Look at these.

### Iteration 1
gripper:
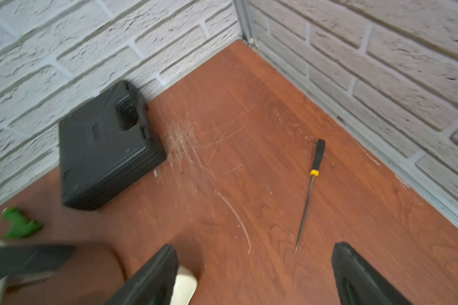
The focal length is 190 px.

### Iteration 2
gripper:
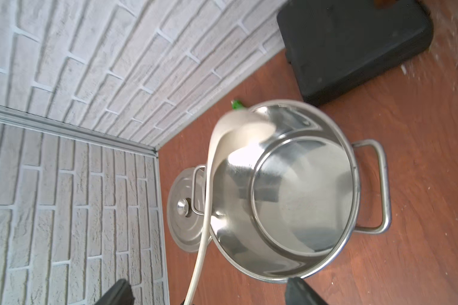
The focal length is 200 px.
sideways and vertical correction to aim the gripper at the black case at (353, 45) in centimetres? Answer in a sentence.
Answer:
Slide 24.5 cm right and 12.0 cm up.
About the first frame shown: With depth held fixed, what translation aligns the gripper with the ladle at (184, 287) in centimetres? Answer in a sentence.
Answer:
The offset is 10.3 cm left and 19.5 cm down.
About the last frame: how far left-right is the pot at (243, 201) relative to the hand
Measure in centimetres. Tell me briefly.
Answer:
Should be 7.8 cm right.
